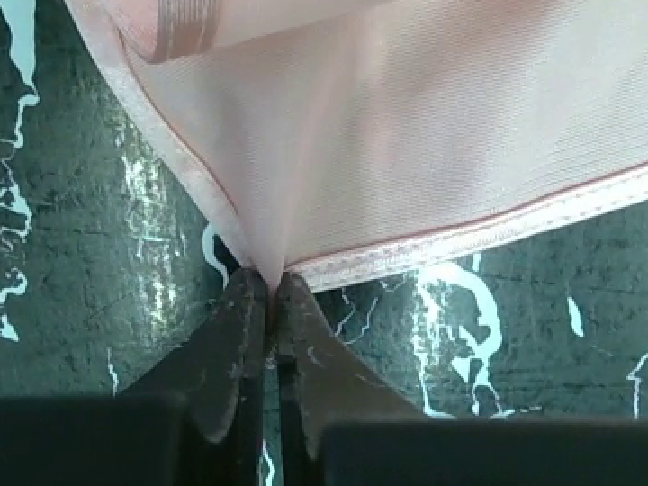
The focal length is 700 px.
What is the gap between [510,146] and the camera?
138 millimetres

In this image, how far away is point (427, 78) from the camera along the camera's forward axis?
0.430 ft

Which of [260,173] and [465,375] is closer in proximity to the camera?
[260,173]

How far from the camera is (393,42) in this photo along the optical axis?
127 mm

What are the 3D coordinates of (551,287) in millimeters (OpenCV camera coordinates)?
(49, 9, 154)

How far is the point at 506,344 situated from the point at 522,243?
24 millimetres

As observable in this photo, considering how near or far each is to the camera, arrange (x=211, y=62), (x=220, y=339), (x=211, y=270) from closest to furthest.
(x=220, y=339), (x=211, y=62), (x=211, y=270)

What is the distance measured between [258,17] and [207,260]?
68 mm

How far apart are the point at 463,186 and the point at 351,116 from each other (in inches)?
1.06

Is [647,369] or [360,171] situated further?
[647,369]

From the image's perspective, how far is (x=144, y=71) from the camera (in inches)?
5.15

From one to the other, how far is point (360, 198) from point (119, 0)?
0.209 feet

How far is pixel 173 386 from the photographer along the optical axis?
86 mm

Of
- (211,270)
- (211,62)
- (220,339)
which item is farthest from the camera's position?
(211,270)

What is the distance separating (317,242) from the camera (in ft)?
0.477

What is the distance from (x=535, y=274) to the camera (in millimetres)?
153

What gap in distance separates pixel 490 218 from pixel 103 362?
91mm

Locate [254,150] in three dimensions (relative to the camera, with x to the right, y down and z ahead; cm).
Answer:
(-1.4, -1.8, 13.7)

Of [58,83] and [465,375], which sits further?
[465,375]

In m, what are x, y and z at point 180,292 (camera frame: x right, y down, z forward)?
(-0.031, 0.011, 0.152)

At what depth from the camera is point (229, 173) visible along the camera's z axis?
139 mm

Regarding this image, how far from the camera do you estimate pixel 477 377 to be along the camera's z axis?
0.162 metres
